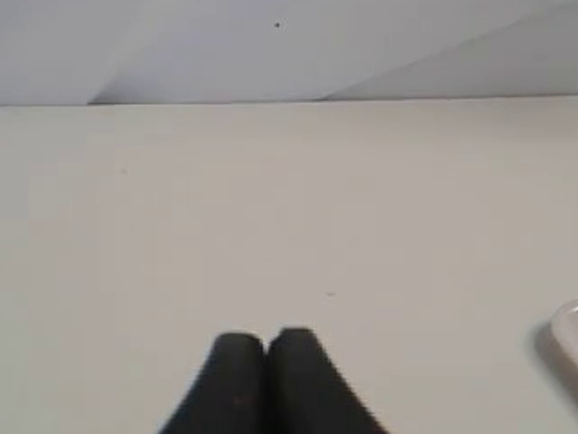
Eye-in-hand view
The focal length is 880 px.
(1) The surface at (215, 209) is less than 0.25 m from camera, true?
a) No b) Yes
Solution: a)
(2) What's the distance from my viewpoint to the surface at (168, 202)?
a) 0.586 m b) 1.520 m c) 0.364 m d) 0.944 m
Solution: a)
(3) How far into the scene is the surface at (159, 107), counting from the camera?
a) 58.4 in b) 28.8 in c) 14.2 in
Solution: b)
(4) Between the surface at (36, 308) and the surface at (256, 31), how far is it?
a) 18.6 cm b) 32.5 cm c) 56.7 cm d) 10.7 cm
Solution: b)
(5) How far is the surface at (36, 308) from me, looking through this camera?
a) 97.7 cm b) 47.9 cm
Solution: b)
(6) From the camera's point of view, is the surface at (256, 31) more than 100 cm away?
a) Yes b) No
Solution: b)
